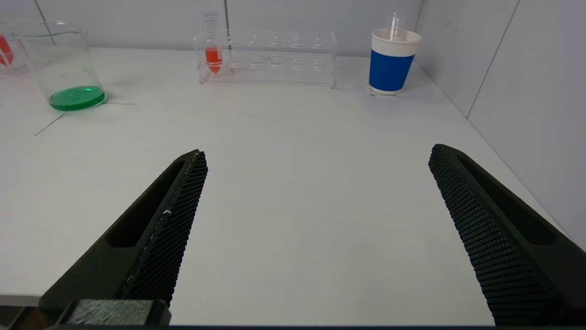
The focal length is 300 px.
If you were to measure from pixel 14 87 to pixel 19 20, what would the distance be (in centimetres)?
28.3

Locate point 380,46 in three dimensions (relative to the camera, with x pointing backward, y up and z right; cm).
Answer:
(-46.1, 19.0, 13.2)

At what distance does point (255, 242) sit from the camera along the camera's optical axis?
26.1 cm

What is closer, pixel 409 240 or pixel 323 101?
pixel 409 240

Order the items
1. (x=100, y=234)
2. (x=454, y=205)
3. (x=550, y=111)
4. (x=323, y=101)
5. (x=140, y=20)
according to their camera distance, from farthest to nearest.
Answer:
(x=140, y=20)
(x=323, y=101)
(x=550, y=111)
(x=100, y=234)
(x=454, y=205)

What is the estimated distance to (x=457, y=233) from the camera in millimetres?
274

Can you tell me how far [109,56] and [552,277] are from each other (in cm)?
75.9

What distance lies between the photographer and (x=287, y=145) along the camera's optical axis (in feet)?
1.25

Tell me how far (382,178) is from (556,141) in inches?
6.82

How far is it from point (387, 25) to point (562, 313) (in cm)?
68.3

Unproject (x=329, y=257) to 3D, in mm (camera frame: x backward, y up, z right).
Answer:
(-251, -74, 29)

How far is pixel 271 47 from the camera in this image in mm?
664

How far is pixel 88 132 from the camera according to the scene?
0.39 metres

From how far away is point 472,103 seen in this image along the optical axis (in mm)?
444

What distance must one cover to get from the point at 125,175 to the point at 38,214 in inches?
3.18

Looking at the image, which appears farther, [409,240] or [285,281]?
[409,240]

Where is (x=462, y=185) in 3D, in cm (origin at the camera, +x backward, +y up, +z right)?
(-9.9, -0.5, 5.6)

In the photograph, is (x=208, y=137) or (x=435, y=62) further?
(x=435, y=62)

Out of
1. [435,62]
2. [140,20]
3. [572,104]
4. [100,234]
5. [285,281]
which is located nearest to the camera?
[285,281]

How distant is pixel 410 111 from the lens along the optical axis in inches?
18.33

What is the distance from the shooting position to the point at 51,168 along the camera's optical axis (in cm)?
33.0

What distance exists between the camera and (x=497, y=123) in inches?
15.20

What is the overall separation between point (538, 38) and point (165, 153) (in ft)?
1.45
